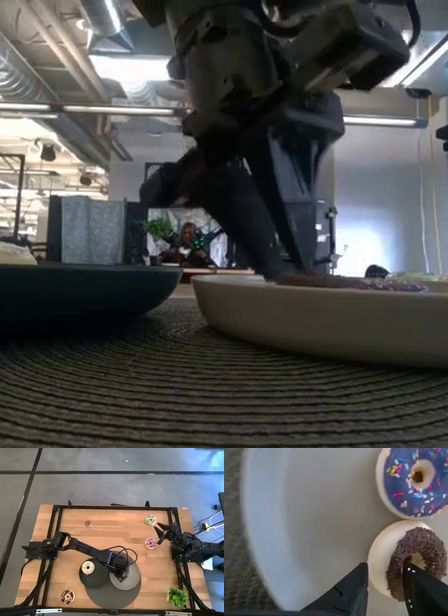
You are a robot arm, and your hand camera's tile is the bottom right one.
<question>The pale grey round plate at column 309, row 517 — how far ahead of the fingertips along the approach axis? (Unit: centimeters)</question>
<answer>around 1.5 cm</answer>
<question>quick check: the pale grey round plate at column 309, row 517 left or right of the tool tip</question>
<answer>left</answer>
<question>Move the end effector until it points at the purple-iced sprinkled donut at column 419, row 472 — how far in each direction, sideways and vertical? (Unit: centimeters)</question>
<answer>2.3 cm right, then 5.1 cm up</answer>
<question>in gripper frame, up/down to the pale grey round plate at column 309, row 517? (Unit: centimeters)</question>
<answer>2.7 cm up</answer>
